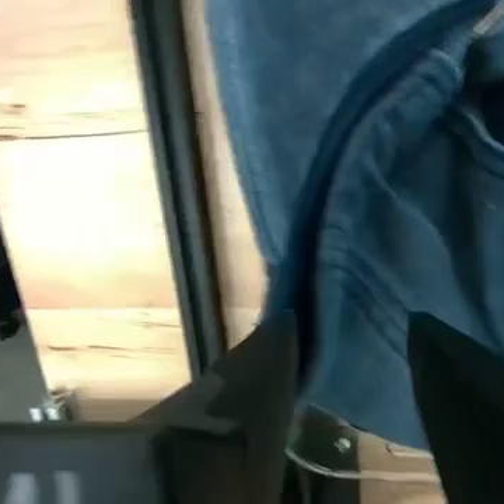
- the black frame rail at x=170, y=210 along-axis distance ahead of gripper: 0.15 meters.
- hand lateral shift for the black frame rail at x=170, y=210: Left 0.09 meters.
